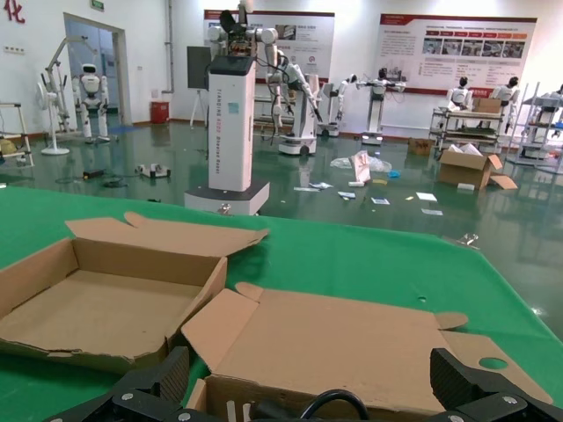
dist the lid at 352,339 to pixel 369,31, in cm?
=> 654.3
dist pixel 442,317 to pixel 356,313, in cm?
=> 12.0
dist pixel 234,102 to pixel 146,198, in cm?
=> 145.4
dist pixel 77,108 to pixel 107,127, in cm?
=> 112.7
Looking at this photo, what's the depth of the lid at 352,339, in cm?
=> 38.9
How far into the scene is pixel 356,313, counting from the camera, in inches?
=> 17.9
